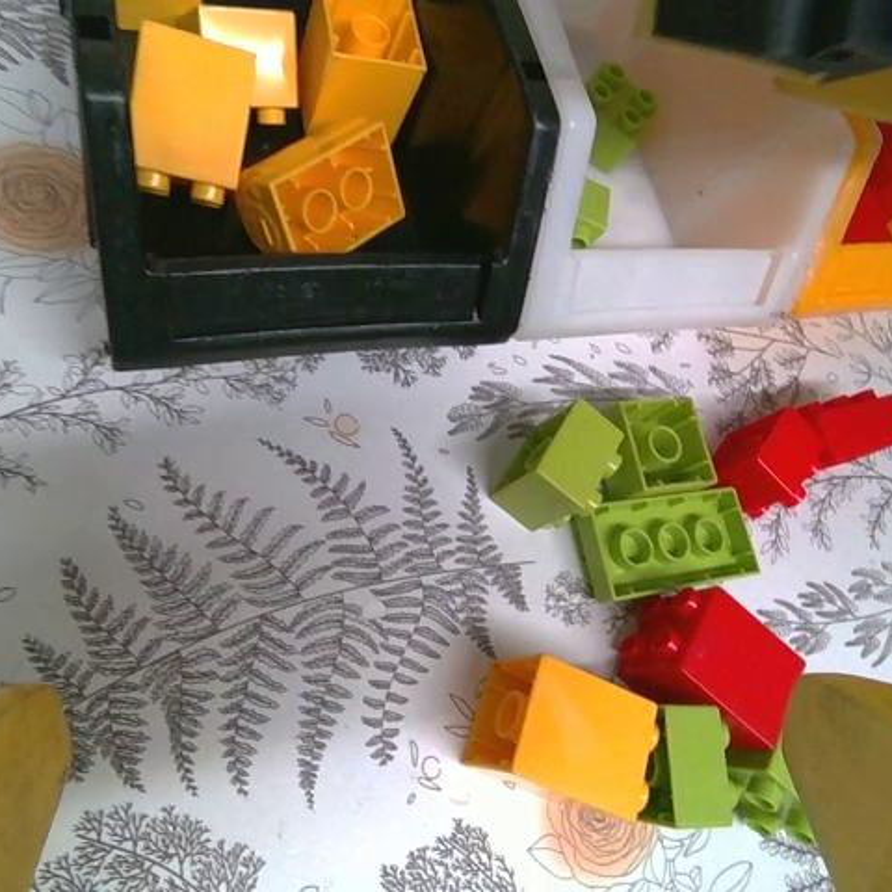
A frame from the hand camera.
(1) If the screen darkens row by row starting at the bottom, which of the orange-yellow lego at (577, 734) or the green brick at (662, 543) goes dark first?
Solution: The orange-yellow lego.
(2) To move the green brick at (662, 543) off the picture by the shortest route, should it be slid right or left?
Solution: Right.
